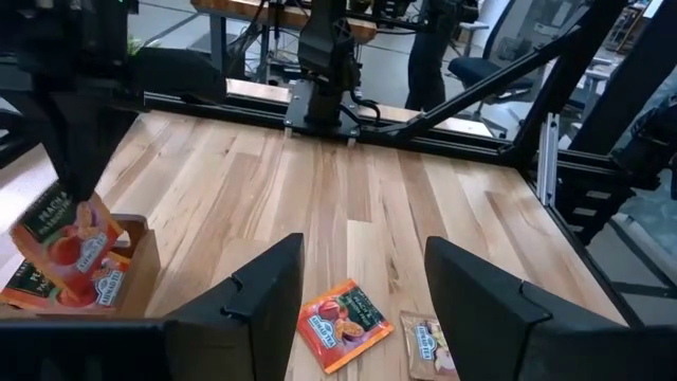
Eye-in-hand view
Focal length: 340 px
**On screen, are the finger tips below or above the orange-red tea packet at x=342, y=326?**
above

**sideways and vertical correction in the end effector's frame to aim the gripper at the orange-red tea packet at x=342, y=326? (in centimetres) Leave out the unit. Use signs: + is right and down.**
(-1.0, 16.1)

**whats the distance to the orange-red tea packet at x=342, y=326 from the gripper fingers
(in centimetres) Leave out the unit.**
22.1

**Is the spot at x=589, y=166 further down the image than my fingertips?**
no

